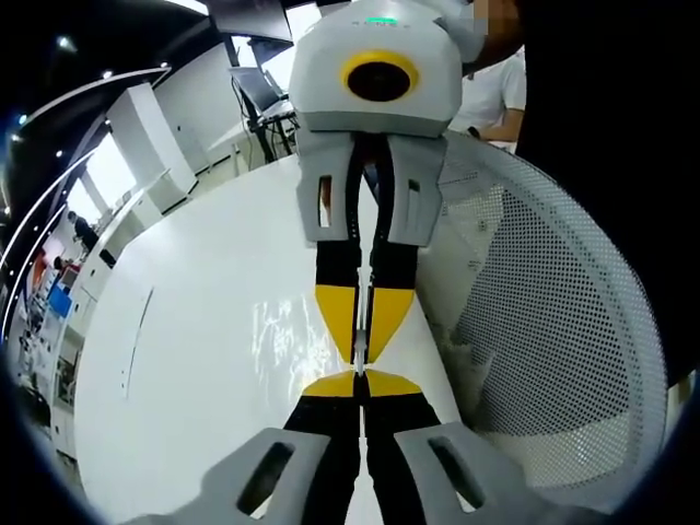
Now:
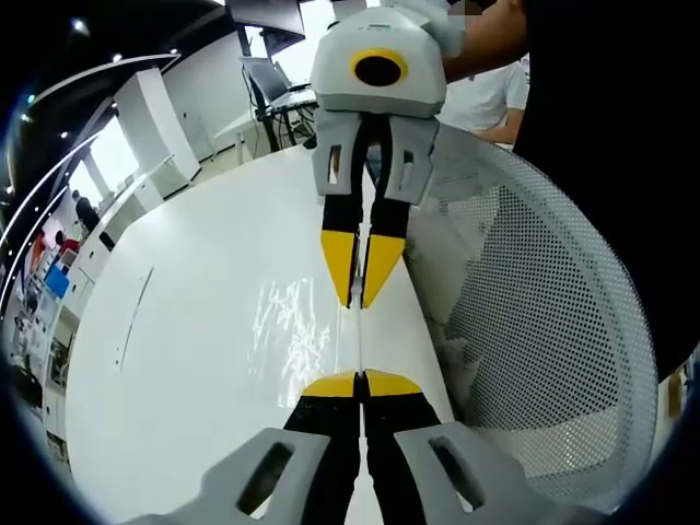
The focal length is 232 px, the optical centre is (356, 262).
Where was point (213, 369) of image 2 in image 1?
[218, 388]
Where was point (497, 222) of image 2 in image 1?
[501, 228]
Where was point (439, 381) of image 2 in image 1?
[445, 392]
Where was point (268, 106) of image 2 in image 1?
[260, 116]
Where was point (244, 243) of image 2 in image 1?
[242, 258]
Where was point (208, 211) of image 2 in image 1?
[205, 226]
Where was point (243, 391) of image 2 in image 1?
[248, 409]
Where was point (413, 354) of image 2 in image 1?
[418, 367]
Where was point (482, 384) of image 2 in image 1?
[492, 389]
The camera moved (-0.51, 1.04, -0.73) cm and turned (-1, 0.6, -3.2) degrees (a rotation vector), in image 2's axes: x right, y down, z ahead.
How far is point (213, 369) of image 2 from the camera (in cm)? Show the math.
Match in image 1: (218, 388)
Lens distortion: too large to triangulate
Estimated depth ≈ 24.2 cm
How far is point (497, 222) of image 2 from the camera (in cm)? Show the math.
Match in image 1: (501, 228)
Lens distortion: too large to triangulate
Estimated depth ≈ 20.4 cm
